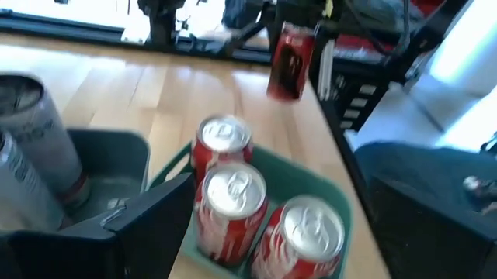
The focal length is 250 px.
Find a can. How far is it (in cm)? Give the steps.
Pixel: (291, 62)
Endpoints: (273, 59), (307, 67)
Size in pixels = √((307 - 273)² + (67 - 59)²) = 35 px
Real size ≈ 5.7 cm
Distance from the camera = focal length × real size / size in pixels = 250 × 5.7 / 35 = 40.7 cm
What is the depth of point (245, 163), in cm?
25.2
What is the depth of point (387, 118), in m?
2.155
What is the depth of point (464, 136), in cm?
219.0
